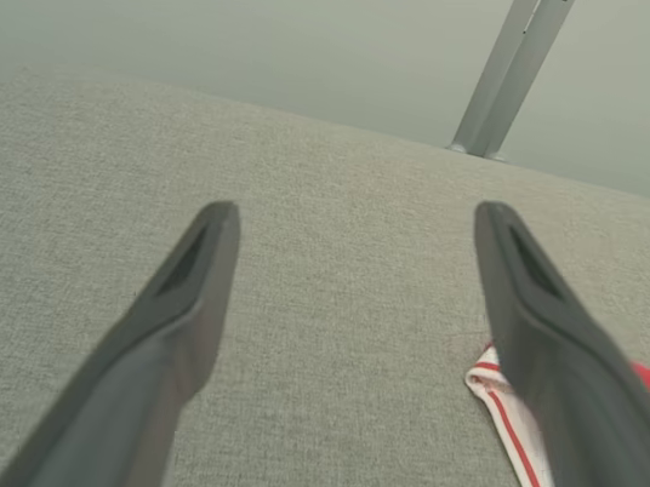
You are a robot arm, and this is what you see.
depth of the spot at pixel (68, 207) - 31.1 cm.
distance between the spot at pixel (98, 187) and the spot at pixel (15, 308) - 9.5 cm.
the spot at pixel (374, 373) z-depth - 27.8 cm.
